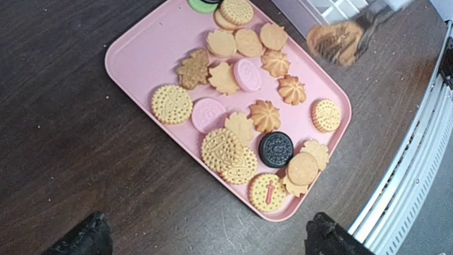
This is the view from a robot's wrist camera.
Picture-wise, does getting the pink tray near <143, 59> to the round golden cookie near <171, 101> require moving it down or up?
Down
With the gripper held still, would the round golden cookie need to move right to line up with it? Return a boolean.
True
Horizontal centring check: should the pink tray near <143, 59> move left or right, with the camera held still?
Right
